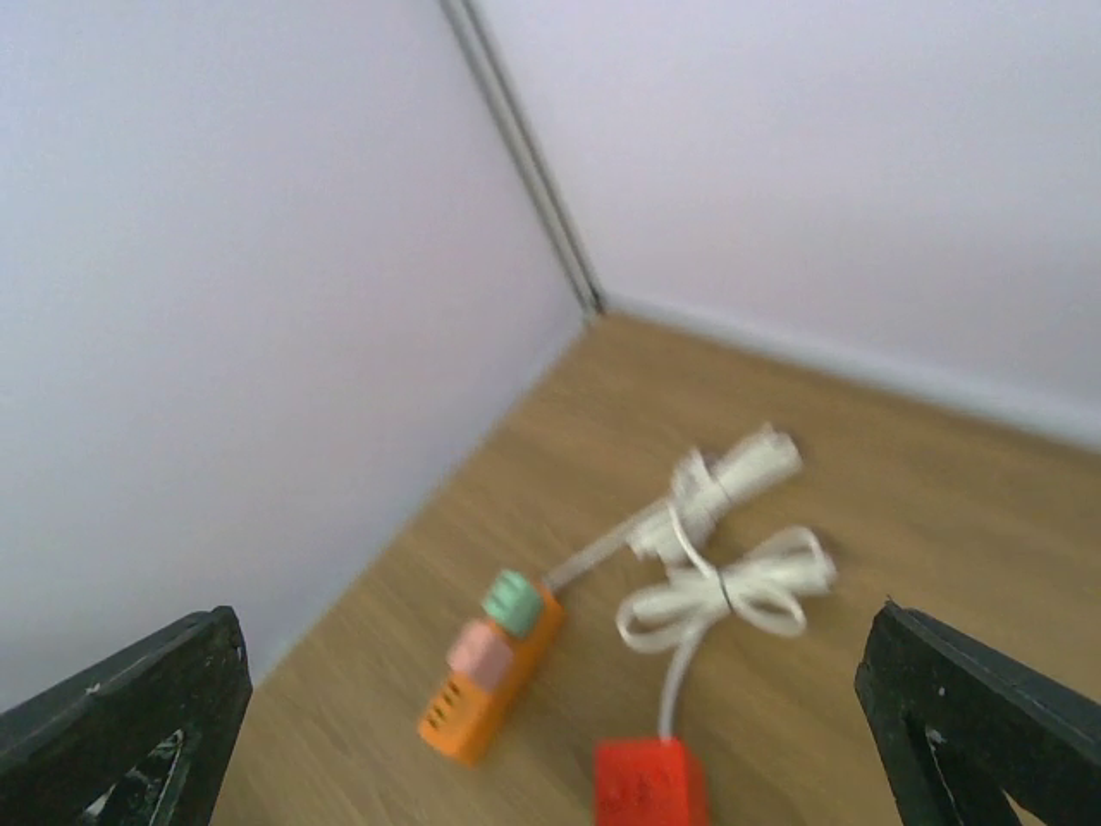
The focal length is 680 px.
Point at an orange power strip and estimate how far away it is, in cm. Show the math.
Location: (499, 649)
Opposite edges: (439, 751), (538, 585)
Size in pixels = sqrt((538 - 439)^2 + (751 - 585)^2) = 193 px
True size ≈ 15.6 cm
Distance = focal length * true size / size in pixels = 680 * 15.6 / 193 = 55.0 cm
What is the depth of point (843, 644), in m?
0.513
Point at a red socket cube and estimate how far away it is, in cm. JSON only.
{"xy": [647, 778], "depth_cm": 42.0}
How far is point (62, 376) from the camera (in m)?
0.554
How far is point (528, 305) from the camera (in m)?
0.884
